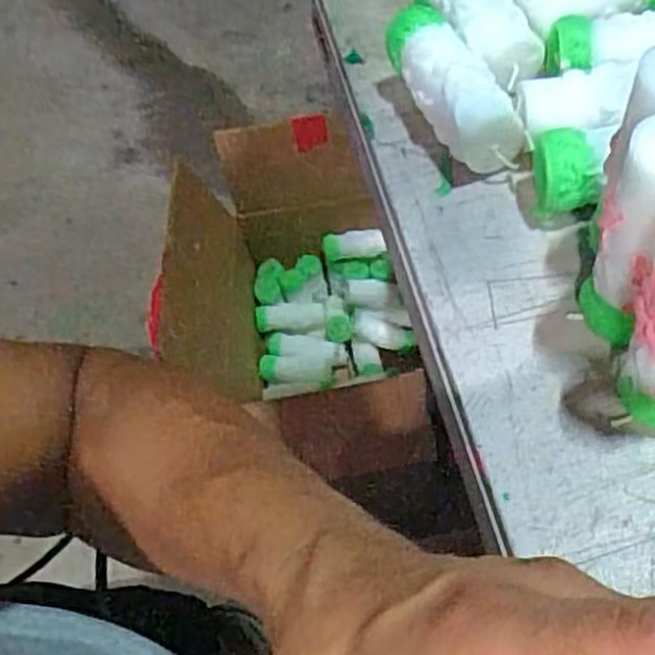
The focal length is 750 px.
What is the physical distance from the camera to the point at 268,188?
133.6 centimetres

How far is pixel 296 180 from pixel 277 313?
0.22 metres

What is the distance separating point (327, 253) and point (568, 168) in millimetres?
956

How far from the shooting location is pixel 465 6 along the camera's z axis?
1.517 feet

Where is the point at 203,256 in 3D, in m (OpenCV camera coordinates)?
(-0.217, -0.126, 1.489)

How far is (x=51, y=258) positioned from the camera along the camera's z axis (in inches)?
71.77

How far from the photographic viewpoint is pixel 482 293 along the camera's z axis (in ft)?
1.22

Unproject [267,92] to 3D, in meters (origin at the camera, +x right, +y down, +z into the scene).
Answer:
(-0.130, -0.584, 2.017)

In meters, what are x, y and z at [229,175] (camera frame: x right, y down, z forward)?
(-0.154, -0.258, 1.381)

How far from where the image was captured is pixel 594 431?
0.32 metres

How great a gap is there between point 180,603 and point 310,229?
86.7 centimetres

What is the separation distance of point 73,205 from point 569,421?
1.66 metres

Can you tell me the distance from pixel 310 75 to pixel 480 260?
165.2cm

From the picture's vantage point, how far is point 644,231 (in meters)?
0.28

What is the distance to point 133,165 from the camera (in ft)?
6.13

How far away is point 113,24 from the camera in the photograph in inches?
94.45

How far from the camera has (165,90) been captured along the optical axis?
213.8 cm
